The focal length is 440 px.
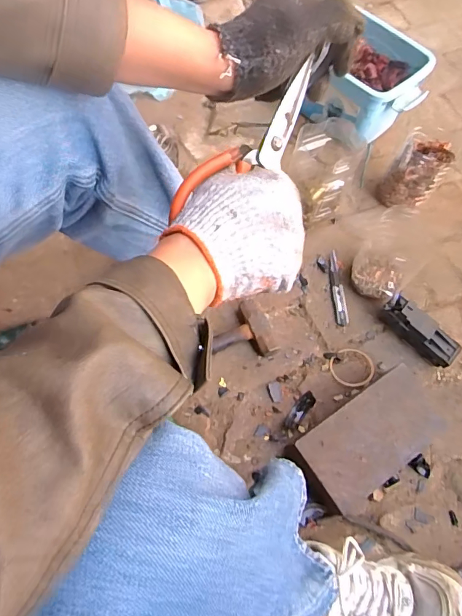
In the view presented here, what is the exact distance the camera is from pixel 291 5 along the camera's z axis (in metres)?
0.310

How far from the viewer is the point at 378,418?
64.3 cm

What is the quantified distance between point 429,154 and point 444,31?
568 mm

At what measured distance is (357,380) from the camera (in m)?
0.715

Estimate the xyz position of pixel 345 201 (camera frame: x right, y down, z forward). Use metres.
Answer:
(0.226, -0.209, 0.869)

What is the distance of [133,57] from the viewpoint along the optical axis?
306 millimetres

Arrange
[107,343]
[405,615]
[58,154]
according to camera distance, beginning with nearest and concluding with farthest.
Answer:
1. [107,343]
2. [58,154]
3. [405,615]

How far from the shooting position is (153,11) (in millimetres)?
304

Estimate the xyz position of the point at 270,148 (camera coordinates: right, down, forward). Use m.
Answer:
(0.031, -0.127, 0.353)

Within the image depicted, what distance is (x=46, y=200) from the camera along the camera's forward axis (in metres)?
0.364

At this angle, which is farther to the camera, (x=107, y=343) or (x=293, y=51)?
(x=293, y=51)

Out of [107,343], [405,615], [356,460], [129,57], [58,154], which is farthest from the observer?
[356,460]

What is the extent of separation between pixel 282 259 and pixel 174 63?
0.160 metres

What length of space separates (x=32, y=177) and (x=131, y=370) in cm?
22.3

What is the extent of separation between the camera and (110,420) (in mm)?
197

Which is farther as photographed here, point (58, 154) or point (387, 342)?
point (387, 342)

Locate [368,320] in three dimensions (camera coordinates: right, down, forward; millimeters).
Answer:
(239, 22, 769)

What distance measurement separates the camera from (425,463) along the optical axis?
0.660 metres

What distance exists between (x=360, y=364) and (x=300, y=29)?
0.542 m

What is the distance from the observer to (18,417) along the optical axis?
180mm

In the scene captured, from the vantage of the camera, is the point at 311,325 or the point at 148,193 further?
the point at 311,325

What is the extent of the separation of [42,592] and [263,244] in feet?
0.738

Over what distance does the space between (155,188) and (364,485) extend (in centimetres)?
47.9
